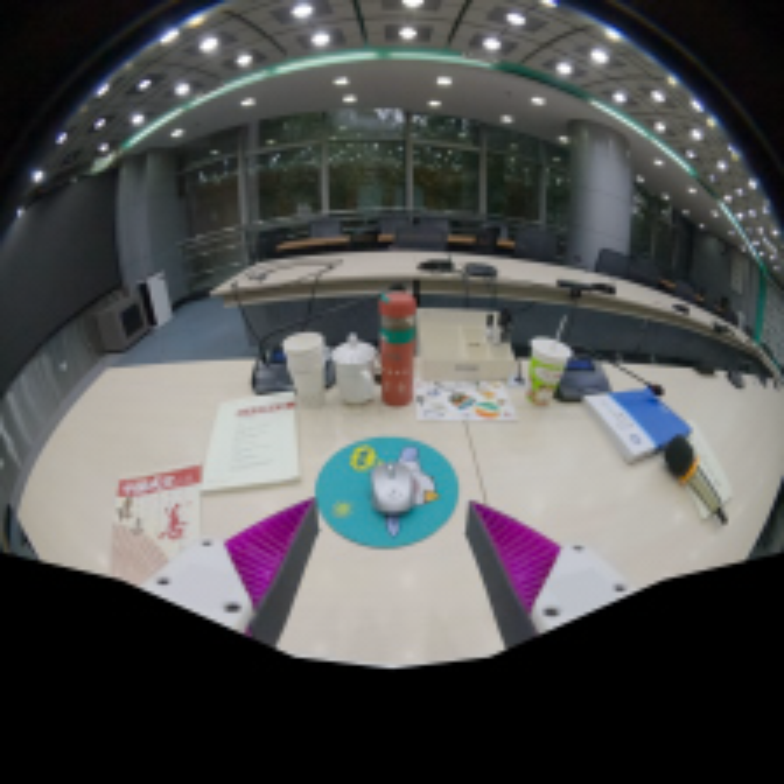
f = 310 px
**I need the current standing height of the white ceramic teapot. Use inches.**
In this pose, the height of the white ceramic teapot is 4.8 inches.

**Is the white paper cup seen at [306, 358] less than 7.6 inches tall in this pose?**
yes

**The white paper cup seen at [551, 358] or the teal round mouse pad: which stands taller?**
Of the white paper cup seen at [551, 358] and the teal round mouse pad, the white paper cup is taller.

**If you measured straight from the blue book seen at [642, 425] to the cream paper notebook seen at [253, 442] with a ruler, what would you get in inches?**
A string stretched from the blue book seen at [642, 425] to the cream paper notebook seen at [253, 442] would measure 32.3 inches.

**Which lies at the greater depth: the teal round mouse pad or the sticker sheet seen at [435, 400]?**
Of the two, the teal round mouse pad and the sticker sheet seen at [435, 400], the farther is the sticker sheet.

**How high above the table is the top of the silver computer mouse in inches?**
Measured up from the table, the highest point of the silver computer mouse is at 1.3 inches.

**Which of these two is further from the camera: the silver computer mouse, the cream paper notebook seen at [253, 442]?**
Of the silver computer mouse and the cream paper notebook seen at [253, 442], the camera is farther from the cream paper notebook.

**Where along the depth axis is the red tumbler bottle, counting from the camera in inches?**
The red tumbler bottle appears at a camera distance of 20.6 inches.

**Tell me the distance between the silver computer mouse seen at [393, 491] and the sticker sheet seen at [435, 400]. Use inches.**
The distance from the silver computer mouse seen at [393, 491] to the sticker sheet seen at [435, 400] is 10.8 inches.

